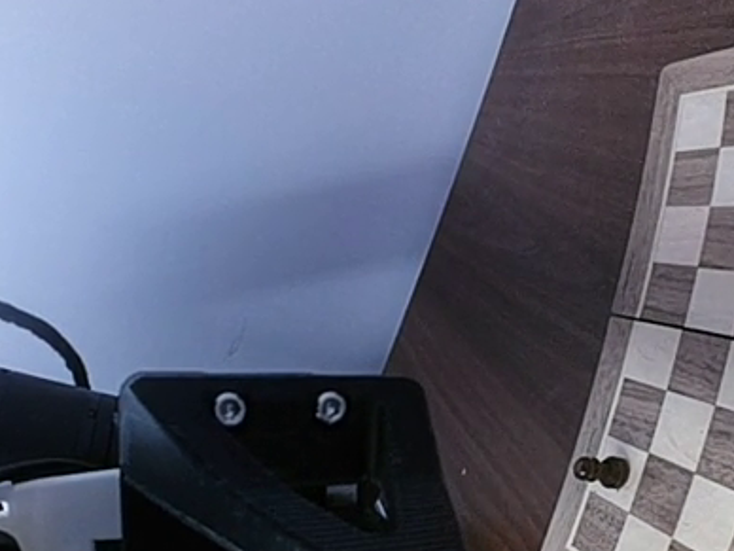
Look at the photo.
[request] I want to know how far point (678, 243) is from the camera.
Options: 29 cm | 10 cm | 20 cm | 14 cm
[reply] 29 cm
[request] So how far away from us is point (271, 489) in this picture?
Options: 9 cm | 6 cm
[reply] 9 cm
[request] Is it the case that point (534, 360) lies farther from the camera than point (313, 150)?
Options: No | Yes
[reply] No
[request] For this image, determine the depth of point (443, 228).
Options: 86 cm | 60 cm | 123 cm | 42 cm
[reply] 60 cm
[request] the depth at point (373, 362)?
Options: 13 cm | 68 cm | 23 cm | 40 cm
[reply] 68 cm
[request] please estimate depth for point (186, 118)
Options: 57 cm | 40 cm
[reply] 57 cm
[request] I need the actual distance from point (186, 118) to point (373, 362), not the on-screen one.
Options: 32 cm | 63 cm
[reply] 32 cm
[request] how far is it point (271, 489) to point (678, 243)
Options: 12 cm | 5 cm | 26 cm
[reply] 26 cm
